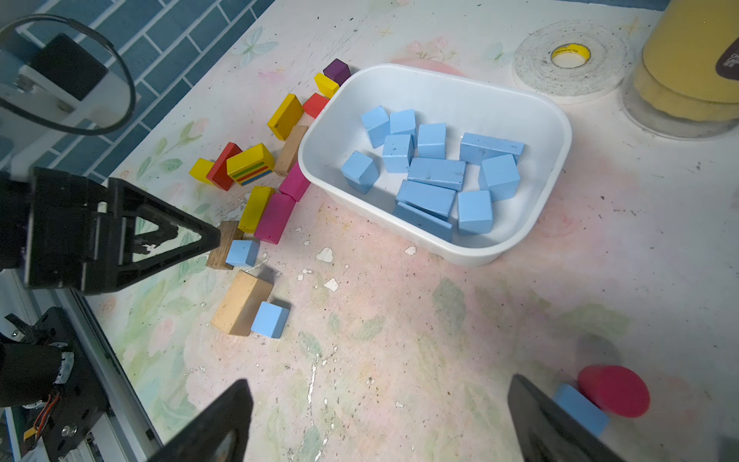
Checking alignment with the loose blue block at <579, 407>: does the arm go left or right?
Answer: right
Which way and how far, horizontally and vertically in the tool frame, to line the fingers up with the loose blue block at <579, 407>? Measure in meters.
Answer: 0.150 to the right, 0.100 down
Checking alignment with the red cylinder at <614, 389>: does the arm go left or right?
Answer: right
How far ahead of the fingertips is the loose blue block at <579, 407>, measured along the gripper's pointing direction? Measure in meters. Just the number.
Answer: 0.057
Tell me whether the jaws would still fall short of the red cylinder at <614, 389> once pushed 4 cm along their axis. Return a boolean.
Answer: True
